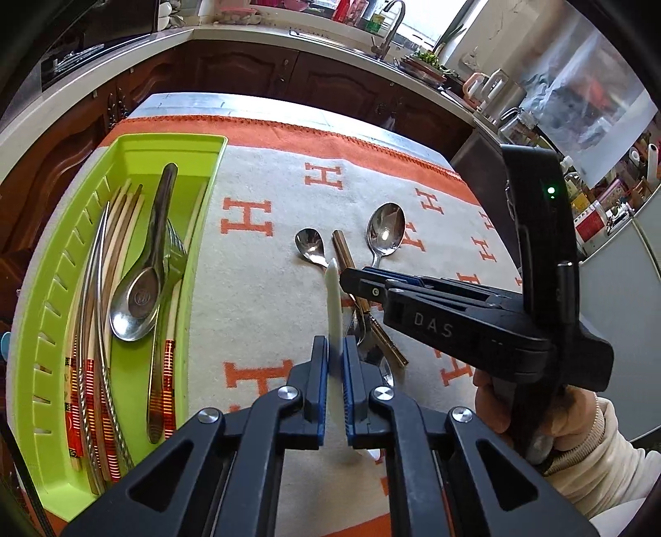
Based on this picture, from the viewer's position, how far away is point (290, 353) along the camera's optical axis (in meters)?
0.166

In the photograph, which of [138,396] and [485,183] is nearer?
[138,396]

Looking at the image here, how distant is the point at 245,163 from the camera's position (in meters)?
0.248

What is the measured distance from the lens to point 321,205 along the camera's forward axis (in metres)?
0.255

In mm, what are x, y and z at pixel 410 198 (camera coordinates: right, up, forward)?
(114, 115, 331)

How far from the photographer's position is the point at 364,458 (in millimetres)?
142

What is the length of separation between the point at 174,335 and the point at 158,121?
0.307 m

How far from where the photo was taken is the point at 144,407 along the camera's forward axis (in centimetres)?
10.9

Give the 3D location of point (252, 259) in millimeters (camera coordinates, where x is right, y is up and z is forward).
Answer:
(-60, 16, 193)

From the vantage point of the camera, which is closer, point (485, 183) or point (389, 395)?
point (389, 395)

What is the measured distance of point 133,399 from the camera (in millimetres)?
108

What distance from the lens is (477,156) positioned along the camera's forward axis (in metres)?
0.780

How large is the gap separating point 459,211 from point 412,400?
39.6cm

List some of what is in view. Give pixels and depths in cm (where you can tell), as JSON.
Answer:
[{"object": "fridge", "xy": [620, 310]}, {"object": "green tray", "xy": [124, 153]}, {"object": "white utensil handle", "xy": [334, 302]}, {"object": "ladle spoon", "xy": [141, 298], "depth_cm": 13.9}]

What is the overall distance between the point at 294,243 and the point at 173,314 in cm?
11.6

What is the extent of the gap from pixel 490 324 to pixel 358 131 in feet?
1.438

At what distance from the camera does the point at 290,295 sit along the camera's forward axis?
190 mm

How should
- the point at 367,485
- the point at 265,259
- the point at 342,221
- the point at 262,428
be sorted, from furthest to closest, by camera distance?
1. the point at 342,221
2. the point at 265,259
3. the point at 367,485
4. the point at 262,428
